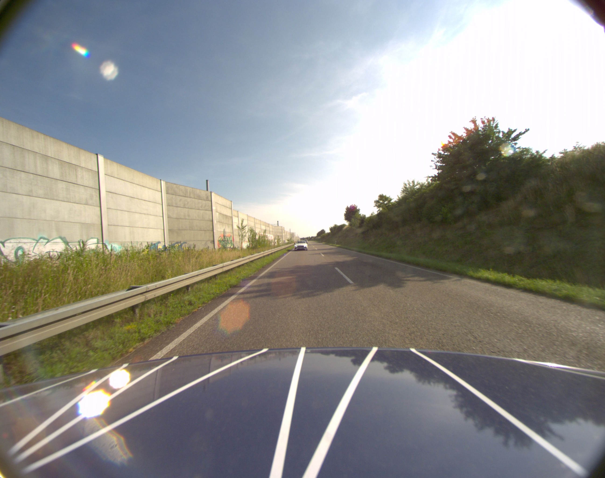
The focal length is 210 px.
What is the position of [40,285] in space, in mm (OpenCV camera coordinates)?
(-6096, 1017, 4929)

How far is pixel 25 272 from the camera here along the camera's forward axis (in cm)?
520

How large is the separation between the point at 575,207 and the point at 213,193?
24921 millimetres

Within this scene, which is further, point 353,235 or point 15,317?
point 353,235

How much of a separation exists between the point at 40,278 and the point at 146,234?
11310 mm

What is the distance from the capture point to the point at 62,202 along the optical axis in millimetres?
10332

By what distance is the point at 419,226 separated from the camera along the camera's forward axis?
22114mm

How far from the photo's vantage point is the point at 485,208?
49.8 feet

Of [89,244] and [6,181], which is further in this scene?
[89,244]

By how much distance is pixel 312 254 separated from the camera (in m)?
22.9

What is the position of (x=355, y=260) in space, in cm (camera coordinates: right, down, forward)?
(387, 139, 1580)

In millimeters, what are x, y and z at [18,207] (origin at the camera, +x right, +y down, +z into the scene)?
(-11808, -1407, 8805)

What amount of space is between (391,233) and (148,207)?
2601cm

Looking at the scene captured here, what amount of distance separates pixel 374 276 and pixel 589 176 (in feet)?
38.1

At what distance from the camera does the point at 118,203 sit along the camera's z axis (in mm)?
13322

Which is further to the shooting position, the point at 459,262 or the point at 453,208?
the point at 453,208

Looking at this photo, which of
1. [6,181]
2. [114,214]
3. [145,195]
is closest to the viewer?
[6,181]

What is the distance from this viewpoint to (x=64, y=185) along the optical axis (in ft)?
34.4

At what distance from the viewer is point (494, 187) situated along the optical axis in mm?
14176

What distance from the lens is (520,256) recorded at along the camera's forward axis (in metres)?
9.00

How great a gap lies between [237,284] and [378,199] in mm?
36050

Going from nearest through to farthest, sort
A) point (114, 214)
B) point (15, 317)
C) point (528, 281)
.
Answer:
1. point (15, 317)
2. point (528, 281)
3. point (114, 214)

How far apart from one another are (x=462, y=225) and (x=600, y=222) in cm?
745
